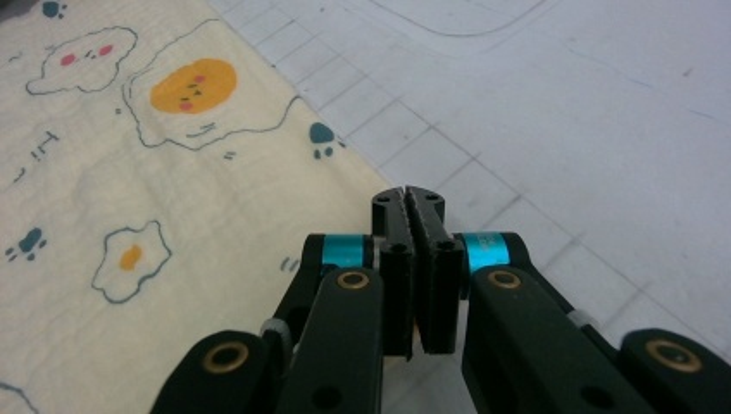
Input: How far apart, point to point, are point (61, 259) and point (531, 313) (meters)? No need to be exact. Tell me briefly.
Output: Point (531, 313) lies at a distance from point (61, 259) of about 0.16 meters.
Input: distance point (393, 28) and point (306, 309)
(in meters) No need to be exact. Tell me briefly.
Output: The distance of point (393, 28) from point (306, 309) is about 0.13 meters.
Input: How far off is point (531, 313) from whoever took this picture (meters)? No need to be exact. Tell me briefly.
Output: The distance between the lens and point (531, 313) is 0.06 meters.
